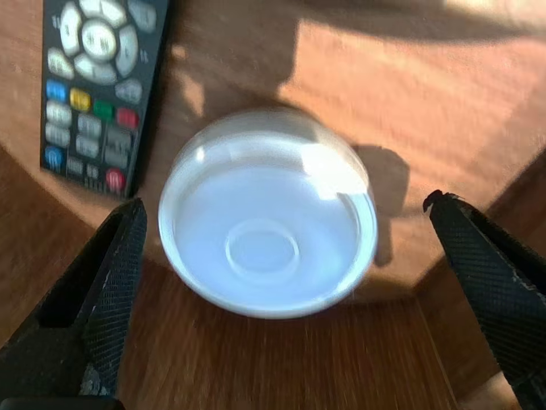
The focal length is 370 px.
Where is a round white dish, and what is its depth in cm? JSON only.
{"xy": [265, 213], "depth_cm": 12.6}
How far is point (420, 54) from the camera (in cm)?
14.8
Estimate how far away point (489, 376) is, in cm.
14.6
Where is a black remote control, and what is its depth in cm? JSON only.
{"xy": [95, 91], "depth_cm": 16.1}
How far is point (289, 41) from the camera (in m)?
0.154
